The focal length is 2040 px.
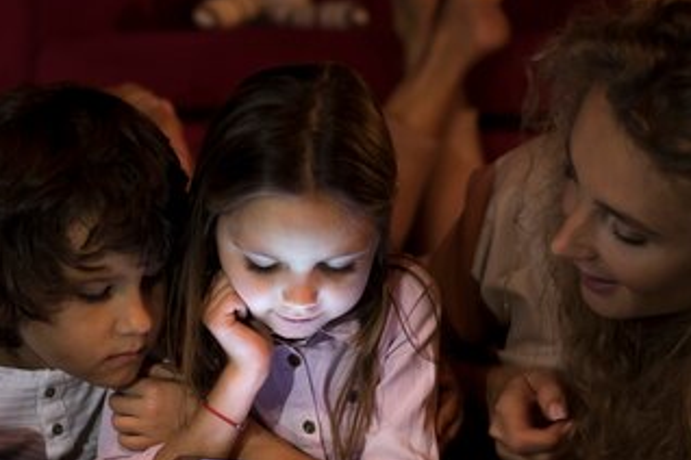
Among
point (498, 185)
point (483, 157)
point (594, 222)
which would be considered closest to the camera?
point (594, 222)

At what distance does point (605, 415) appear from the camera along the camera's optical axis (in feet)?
6.29

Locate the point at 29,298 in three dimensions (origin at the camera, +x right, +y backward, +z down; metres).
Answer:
(-0.28, -1.83, 0.06)

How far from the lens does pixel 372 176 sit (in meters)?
1.81

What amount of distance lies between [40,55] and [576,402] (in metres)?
1.49

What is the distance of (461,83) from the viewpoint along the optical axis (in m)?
2.96

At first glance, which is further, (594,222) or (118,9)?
(118,9)

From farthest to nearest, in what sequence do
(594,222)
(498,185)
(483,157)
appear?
(483,157)
(498,185)
(594,222)

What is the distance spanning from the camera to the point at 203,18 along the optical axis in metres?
3.34

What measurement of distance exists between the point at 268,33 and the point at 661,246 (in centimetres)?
156

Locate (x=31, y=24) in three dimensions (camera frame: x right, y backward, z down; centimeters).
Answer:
(-49, -321, -32)

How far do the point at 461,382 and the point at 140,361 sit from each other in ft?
1.56

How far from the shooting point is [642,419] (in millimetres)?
1888

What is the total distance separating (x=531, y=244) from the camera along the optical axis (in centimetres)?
207

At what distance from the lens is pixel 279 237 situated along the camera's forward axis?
5.86ft

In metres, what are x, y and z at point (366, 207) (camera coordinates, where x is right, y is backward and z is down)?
(0.02, -1.81, -0.02)

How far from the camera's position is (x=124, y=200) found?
1.83 m

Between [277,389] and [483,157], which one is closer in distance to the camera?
[277,389]

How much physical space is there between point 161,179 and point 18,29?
1.40 m

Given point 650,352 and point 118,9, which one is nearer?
point 650,352

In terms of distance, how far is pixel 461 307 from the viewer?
2.26m

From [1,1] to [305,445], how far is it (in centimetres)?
145

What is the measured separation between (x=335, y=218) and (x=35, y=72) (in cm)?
151
